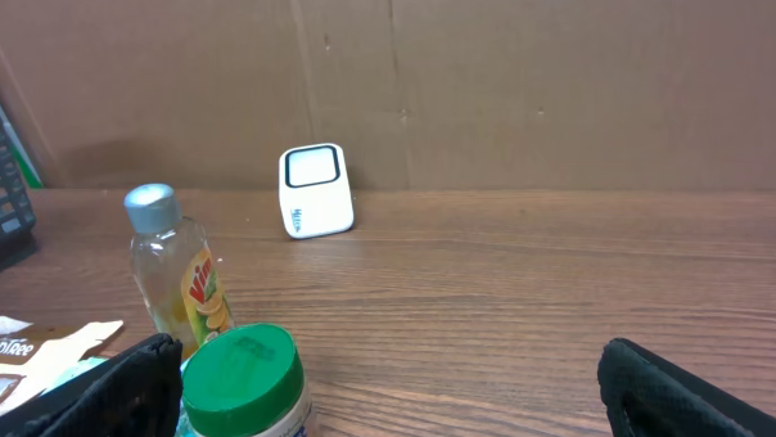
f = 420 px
> Is the green lid more than 9 centimeters distant from the gripper fingertips along a straight line?
A: Yes
B: No
A
> Which way, right or left, should the bottle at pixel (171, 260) be shifted to be centred horizontally in the image?
A: left
B: right
B
> For the green lid to reach the bottle, which vertical direction in the image does it need to move?
A: up
B: down
A
> Suppose the gripper extends 30 centimeters forward. Do the fingertips end up beyond the point level with the bottle?
A: Yes
B: No
A
